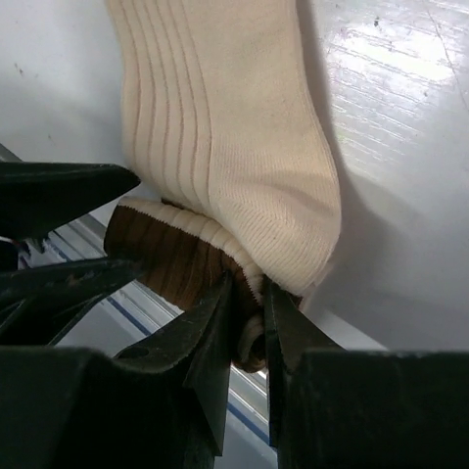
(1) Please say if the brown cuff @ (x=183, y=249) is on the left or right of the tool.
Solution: Left, that's it.
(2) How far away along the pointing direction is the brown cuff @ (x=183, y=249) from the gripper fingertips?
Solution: Roughly 0.7 centimetres.
